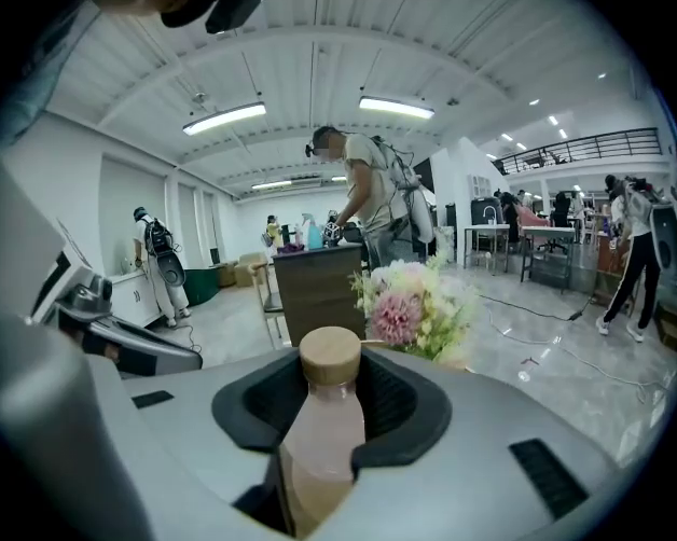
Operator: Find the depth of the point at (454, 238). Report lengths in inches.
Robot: 114.6 in
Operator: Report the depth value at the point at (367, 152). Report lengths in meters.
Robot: 0.801 m
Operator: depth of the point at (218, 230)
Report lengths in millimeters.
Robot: 3836 mm
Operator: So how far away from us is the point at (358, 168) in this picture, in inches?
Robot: 32.3 in
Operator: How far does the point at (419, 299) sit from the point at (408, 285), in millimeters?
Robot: 26 mm
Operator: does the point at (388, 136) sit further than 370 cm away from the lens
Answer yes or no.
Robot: no
